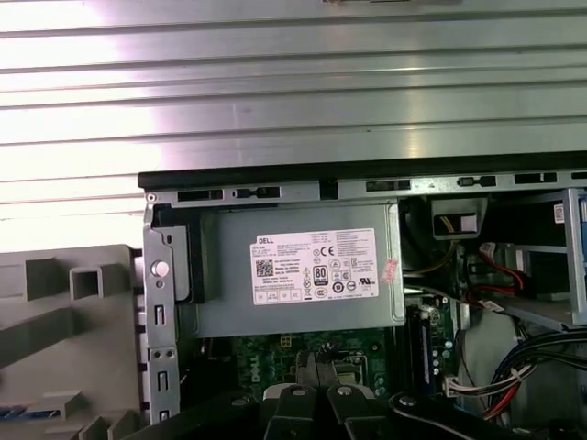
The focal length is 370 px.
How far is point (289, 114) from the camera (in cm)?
38.6
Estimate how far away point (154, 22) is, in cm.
38.5
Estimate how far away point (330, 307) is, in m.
0.224
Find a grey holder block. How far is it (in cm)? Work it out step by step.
Position in the image: (101, 281)
Opposite edges: (70, 284), (127, 278)
Apparent size = √((127 - 70)² + (284 - 278)²) = 57 px
Actual size ≈ 5.3 cm
Distance = focal length · actual size / apparent size = 370 · 5.3 / 57 = 34.4 cm
